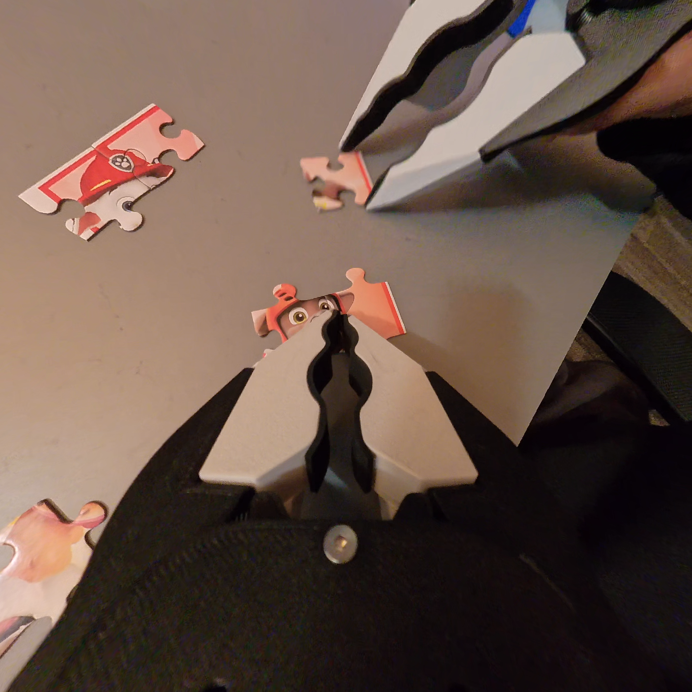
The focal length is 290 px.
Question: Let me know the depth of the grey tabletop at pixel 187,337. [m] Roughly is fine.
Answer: 0.13 metres

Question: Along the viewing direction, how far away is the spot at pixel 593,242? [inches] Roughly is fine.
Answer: 9 inches

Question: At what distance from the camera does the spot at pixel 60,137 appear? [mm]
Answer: 139 millimetres

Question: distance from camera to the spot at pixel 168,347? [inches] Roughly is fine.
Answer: 5 inches

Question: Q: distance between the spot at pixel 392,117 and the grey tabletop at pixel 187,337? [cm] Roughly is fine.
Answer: 19 centimetres

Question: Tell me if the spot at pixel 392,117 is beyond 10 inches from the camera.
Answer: No

